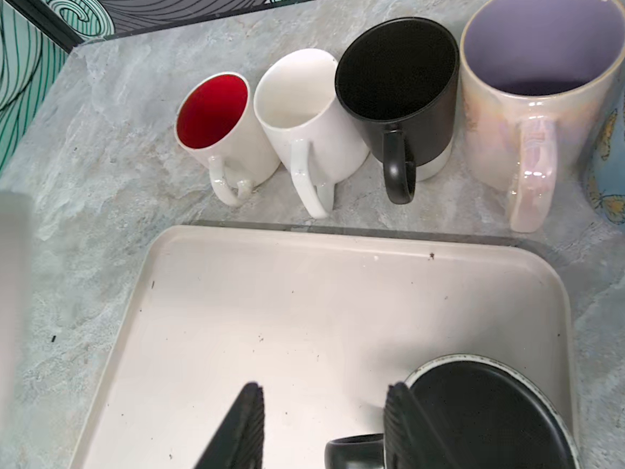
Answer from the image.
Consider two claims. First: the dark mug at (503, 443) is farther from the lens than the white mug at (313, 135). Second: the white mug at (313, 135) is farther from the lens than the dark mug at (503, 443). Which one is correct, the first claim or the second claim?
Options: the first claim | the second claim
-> the second claim
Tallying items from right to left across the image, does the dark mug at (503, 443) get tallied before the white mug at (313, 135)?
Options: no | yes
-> yes
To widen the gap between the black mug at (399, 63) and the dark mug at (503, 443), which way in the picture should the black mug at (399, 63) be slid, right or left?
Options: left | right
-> left
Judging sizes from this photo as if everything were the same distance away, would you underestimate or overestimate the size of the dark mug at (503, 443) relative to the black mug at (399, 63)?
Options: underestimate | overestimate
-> overestimate
